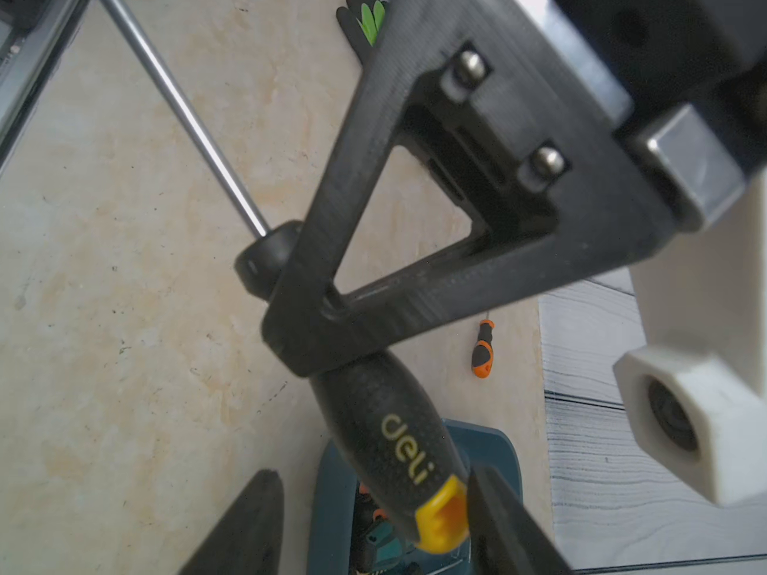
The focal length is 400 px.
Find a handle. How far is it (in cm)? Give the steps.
Position in the image: (383, 421)
Edge pixels: (348, 363), (455, 547)
Apparent size = √((455 − 348)² + (547 − 363)²) = 213 px
Physical size ≈ 4.6 cm
Distance = focal length × physical size ÷ apparent size = 400 × 4.6 ÷ 213 = 8.6 cm
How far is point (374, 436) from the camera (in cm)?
8.9
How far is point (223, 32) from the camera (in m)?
0.38
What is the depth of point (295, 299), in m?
0.09
